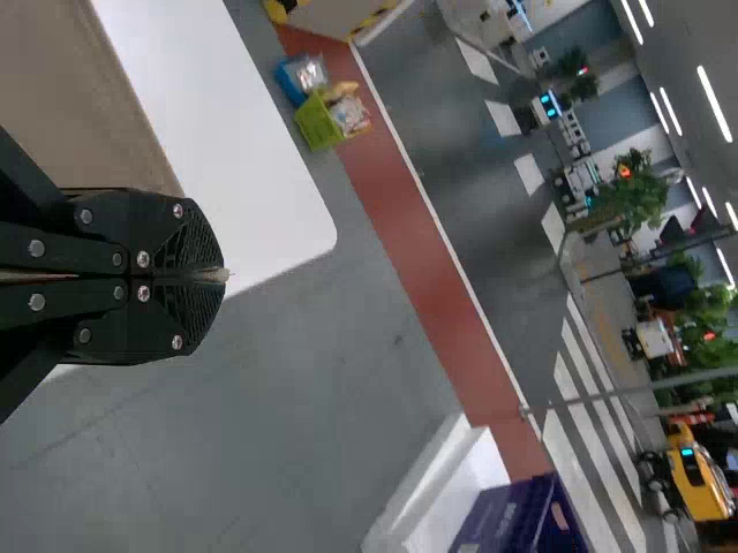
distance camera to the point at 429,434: 213 cm
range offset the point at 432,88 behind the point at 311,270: 246 cm
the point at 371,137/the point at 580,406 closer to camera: the point at 371,137
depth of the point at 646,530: 490 cm
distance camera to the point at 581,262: 733 cm
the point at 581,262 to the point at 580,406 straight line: 343 cm
